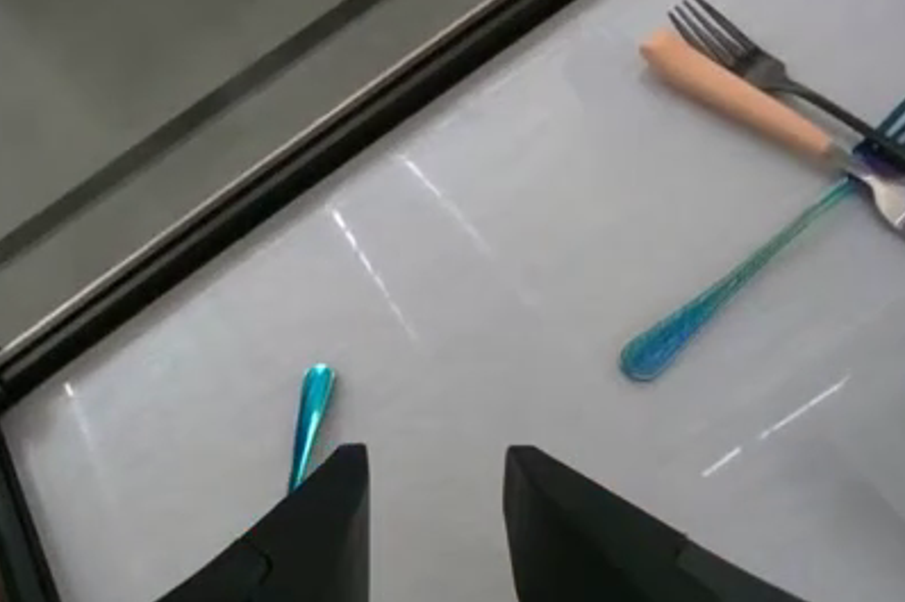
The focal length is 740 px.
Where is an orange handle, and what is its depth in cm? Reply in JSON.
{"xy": [687, 69], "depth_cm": 38.1}
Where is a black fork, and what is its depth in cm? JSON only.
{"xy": [708, 30], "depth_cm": 39.2}
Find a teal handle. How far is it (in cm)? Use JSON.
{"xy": [646, 355], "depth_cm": 33.8}
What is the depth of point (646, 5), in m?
0.420
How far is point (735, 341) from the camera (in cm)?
33.1
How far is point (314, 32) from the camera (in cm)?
172.8
